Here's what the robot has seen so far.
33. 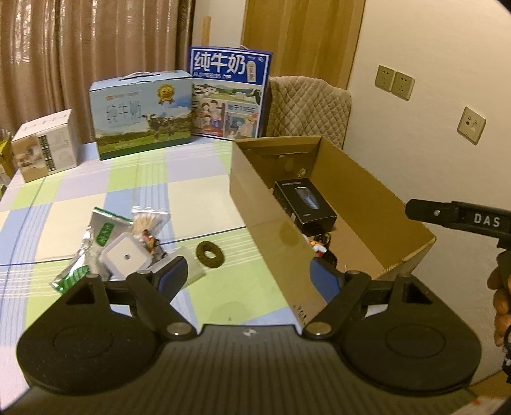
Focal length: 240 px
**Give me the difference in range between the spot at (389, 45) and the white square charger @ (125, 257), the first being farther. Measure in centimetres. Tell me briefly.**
The spot at (389, 45) is farther by 31.2 cm.

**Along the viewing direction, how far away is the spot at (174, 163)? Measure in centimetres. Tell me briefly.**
It's about 58.7 cm away.

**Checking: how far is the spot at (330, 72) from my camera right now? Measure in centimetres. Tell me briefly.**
Roughly 80.8 cm from the viewpoint.

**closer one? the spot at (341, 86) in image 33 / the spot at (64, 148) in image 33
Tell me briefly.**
The spot at (64, 148) in image 33 is closest.

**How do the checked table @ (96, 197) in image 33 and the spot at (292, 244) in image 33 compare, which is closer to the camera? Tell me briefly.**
The spot at (292, 244) in image 33 is the nearer one.

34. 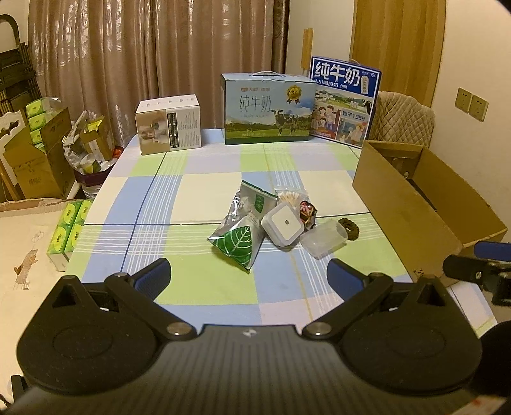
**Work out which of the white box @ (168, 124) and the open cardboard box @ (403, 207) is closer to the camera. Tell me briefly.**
Closer: the open cardboard box

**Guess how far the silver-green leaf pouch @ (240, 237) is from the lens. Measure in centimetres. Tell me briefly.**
About 38.2 cm.

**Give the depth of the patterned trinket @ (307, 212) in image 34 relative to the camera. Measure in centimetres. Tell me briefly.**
40.9 cm, roughly.

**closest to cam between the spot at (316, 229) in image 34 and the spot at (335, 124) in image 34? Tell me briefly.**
The closer one is the spot at (316, 229) in image 34.

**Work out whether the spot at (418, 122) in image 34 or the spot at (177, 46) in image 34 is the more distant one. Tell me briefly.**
The spot at (177, 46) in image 34 is farther.

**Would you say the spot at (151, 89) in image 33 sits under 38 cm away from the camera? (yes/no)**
No.

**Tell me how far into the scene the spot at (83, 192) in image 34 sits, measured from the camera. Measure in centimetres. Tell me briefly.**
It's roughly 106.2 cm from the lens.

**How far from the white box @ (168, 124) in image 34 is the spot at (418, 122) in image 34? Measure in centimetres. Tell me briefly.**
I'd say 98.2 cm.

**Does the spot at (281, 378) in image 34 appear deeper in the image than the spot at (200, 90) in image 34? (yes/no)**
No.

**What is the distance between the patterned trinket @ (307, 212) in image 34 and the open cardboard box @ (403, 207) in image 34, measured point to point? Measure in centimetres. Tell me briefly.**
I get 18.1 cm.

